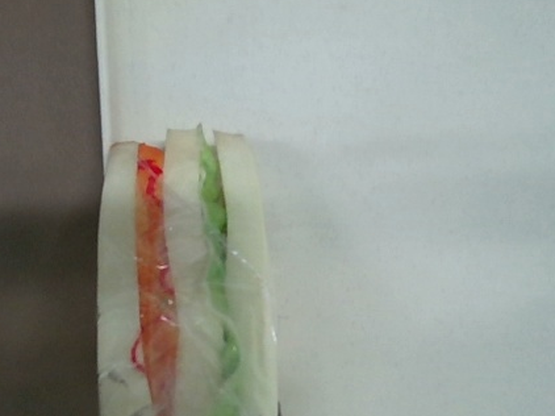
Question: What's the distance to the spot at (203, 44) from the camera position? (Unit: cm) Tell me briefly.
Answer: Roughly 20.6 cm from the viewpoint.

Question: Nearer to camera: the spot at (96, 391), or the sandwich at (188, 335)? Tell me briefly.
Answer: The sandwich at (188, 335) is in front.

Question: Estimate the camera's range to the spot at (49, 329). (Unit: cm) Tell me briefly.
Answer: About 20.5 cm.

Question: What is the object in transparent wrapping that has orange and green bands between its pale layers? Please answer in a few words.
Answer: A wrapped sandwich

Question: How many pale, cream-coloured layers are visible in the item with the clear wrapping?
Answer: Three pale layers are visible.

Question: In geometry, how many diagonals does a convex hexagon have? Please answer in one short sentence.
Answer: A convex hexagon has nine diagonals.

Question: What distance separates the sandwich at (188, 335) from the spot at (412, 23)? (Unit: cm) Tell me briefly.
Answer: ~16.8 cm

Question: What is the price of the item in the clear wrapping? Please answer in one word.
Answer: Indeterminable

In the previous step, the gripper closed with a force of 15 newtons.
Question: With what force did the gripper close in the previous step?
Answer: The gripper closed with a force of 15 newtons.

